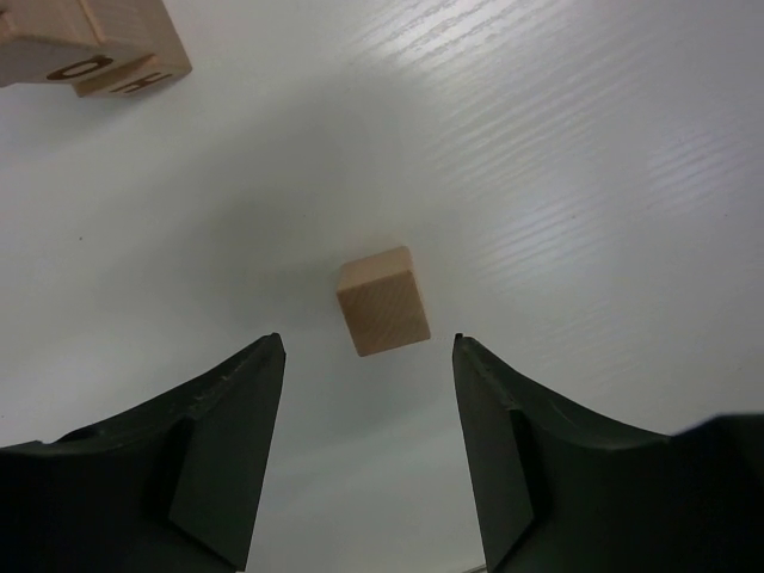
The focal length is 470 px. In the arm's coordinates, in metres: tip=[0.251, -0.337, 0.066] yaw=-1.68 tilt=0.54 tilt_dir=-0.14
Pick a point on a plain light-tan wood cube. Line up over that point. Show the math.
Plain light-tan wood cube: at (377, 291)
Where the gripper would land: (366, 310)
Offset right in the image ≈ 0.004 m
Offset up in the image ≈ 0.008 m
Image right, in the arm's axes = (cos(yaw), sin(yaw)) = (cos(-1.68), sin(-1.68)) = (-0.109, -0.994)
Image up, in the arm's axes = (-sin(yaw), cos(yaw)) = (0.994, -0.109)
Move = offset right * image right + offset up * image up = 0.004 * (-0.109, -0.994) + 0.008 * (0.994, -0.109) = (0.008, -0.005) m
New position = tip + move = (0.251, -0.337) + (0.008, -0.005) = (0.259, -0.342) m
Distance to move = sqrt(0.008^2 + (-0.005)^2) = 0.009 m
Lined up before the move (within 0.02 m)? 0.009 < 0.02, so yes
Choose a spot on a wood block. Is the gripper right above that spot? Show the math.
Wood block: at (168, 65)
Where the gripper would land: (366, 310)
Offset right in the image ≈ -0.064 m
Offset up in the image ≈ 0.087 m
Image right, in the arm's axes = (cos(yaw), sin(yaw)) = (cos(-1.68), sin(-1.68)) = (-0.109, -0.994)
Image up, in the arm's axes = (-sin(yaw), cos(yaw)) = (0.994, -0.109)
Move = offset right * image right + offset up * image up = -0.064 * (-0.109, -0.994) + 0.087 * (0.994, -0.109) = (0.093, 0.054) m
New position = tip + move = (0.251, -0.337) + (0.093, 0.054) = (0.344, -0.283) m
Distance to move = sqrt(0.093^2 + 0.054^2) = 0.108 m
Lined up (within 0.02 m)? 0.108 >= 0.02, so no
